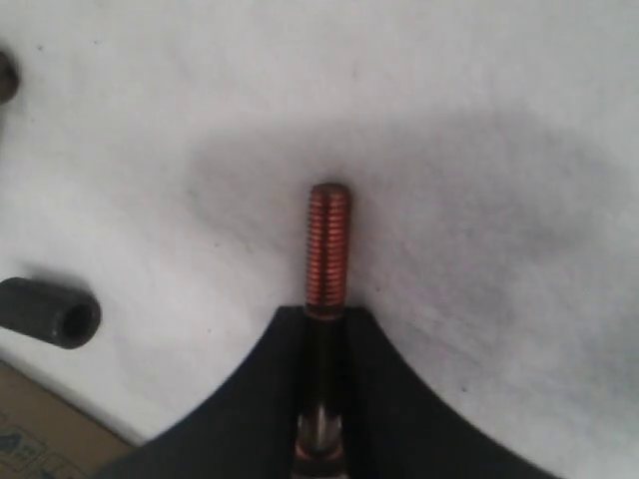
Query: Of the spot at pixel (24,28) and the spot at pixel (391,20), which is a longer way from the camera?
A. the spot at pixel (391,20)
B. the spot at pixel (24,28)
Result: B
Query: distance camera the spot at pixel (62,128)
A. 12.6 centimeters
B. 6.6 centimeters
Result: A
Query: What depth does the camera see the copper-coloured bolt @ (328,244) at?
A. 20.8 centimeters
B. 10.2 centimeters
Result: B
